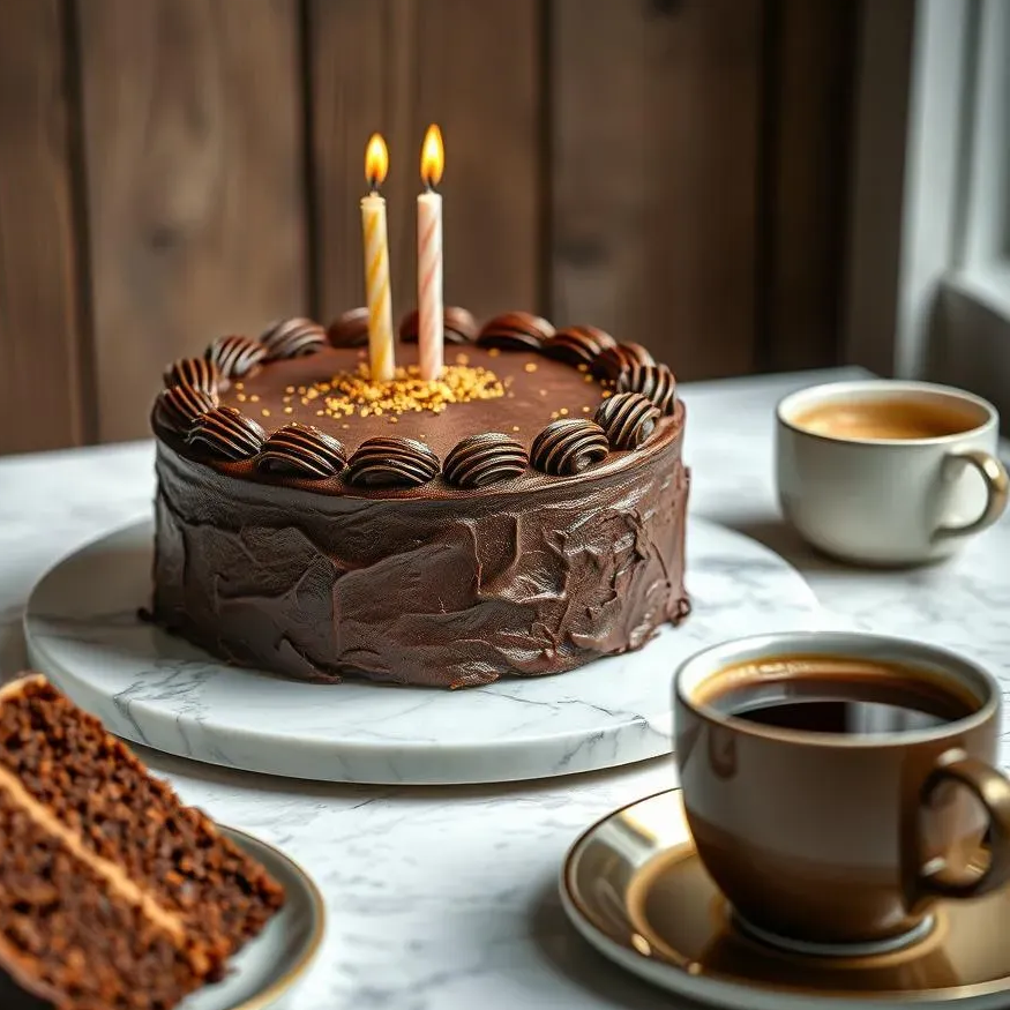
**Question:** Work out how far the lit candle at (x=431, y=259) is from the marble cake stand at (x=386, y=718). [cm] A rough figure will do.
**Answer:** 19cm

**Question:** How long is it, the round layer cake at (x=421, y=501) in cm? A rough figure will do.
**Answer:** 17cm

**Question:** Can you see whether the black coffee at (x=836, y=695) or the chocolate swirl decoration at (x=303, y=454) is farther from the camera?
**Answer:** the chocolate swirl decoration

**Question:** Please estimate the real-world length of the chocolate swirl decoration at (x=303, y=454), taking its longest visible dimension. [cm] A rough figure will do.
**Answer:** 3cm

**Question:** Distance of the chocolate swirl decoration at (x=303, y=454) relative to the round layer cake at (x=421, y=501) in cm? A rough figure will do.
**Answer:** 4cm

